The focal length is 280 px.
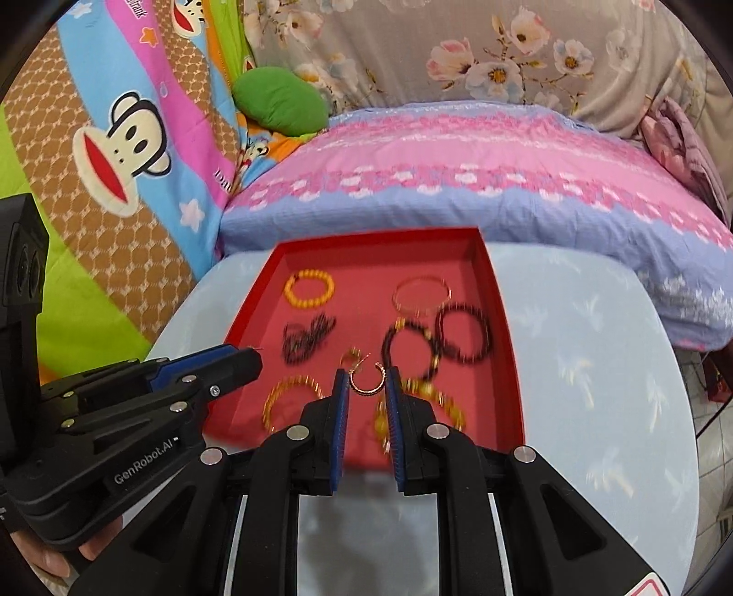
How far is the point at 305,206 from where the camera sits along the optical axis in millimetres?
424

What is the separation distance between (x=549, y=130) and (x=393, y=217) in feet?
2.210

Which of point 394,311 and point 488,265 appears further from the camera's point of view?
point 394,311

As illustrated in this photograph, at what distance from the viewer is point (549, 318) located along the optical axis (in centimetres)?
24.1

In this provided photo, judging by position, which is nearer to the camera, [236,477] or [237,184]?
[236,477]

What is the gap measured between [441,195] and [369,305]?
20.0cm

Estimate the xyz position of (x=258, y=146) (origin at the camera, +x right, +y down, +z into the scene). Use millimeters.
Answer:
(-293, -433, 630)

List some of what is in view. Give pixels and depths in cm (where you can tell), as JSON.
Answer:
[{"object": "green cushion", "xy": [280, 101], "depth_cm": 65.8}, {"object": "pale blue table", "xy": [596, 367], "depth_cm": 19.3}, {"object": "thin gold bangle", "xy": [423, 294]}, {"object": "yellow bead bracelet", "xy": [309, 289]}, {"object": "red tray", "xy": [504, 321], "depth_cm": 19.6}, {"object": "cartoon monkey blanket", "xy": [119, 151]}]

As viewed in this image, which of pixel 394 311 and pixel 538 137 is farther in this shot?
pixel 538 137

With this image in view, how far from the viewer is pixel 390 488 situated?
6.83 inches

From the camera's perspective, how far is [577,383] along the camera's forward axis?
0.625 feet

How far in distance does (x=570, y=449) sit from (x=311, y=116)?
0.988 m

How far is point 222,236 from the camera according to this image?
19.00 inches

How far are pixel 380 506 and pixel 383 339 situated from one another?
15.0cm

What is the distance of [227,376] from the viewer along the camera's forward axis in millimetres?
120

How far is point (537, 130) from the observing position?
58.9cm

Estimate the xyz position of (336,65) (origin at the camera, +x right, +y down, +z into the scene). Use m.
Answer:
(-0.119, -0.908, 0.766)

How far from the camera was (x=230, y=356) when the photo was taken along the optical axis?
0.129 metres
